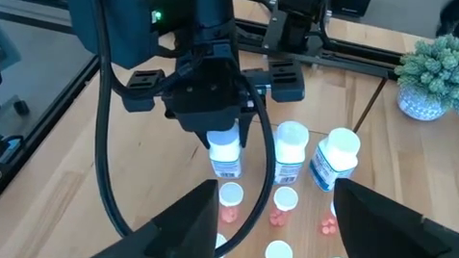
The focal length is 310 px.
To aim directly at the white cap near x=278, y=252, the end effector must shift, in its own camera frame, down.
Along the tool axis, the bottle near x=334, y=162 sits beyond the tool tip by 24.9 centimeters.
The forward offset of the white cap near x=278, y=252 from the gripper's fingertips along the gripper's pointing direction is 15.4 centimeters.
